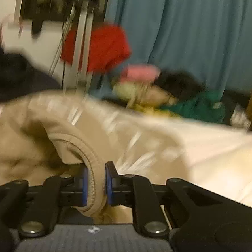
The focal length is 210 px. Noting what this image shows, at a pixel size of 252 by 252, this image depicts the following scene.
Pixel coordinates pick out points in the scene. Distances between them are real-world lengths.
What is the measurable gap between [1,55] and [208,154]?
49.6 centimetres

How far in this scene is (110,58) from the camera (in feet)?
3.63

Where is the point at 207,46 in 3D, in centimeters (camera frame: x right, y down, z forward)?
(61.8, -56.6, 139.1)

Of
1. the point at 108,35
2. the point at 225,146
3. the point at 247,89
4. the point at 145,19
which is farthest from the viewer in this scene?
the point at 247,89

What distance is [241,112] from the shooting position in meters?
1.40

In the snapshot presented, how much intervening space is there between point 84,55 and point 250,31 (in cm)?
130.5

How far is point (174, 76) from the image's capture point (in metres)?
1.27

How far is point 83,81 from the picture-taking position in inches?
45.61

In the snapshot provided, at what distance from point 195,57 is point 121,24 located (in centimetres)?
57.8

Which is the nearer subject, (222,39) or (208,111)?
(208,111)

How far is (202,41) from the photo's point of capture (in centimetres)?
137.4

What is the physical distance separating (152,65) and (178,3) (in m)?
0.50

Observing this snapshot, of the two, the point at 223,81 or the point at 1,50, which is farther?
the point at 223,81

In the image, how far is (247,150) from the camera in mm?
465

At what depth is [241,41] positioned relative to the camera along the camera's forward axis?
1361 mm

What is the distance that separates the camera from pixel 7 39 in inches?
53.72

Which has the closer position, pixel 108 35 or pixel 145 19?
pixel 108 35

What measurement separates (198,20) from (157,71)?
0.49 m

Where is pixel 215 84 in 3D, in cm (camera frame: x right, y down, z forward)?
(70.0, -30.9, 150.6)

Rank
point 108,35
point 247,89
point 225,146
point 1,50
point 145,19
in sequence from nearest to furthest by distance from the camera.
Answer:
1. point 1,50
2. point 225,146
3. point 108,35
4. point 145,19
5. point 247,89

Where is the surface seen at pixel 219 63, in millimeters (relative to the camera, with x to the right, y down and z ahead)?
(727, -457, 1444)

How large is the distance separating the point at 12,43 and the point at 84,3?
2.870ft

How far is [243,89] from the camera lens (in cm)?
151.9
